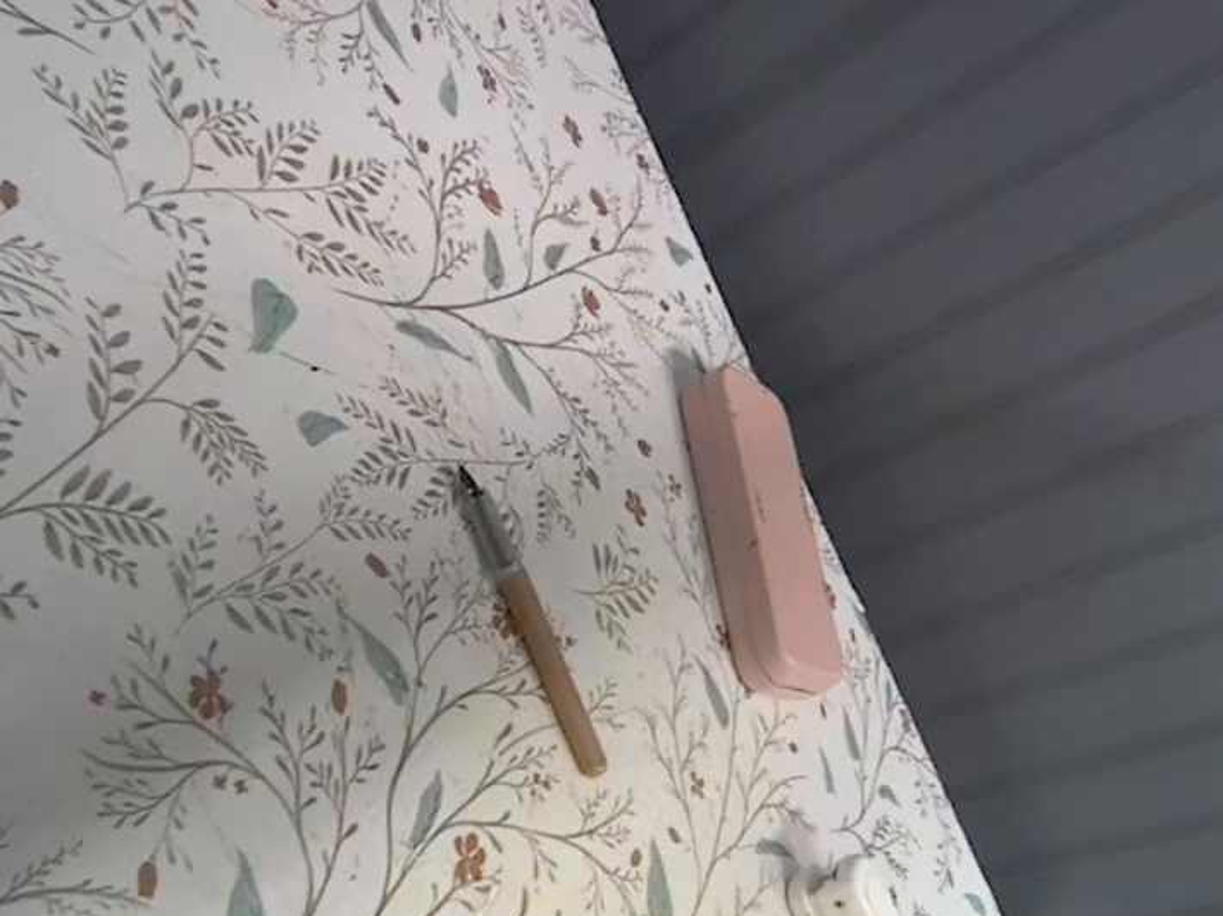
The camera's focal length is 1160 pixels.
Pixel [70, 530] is 0 millimetres above the table.
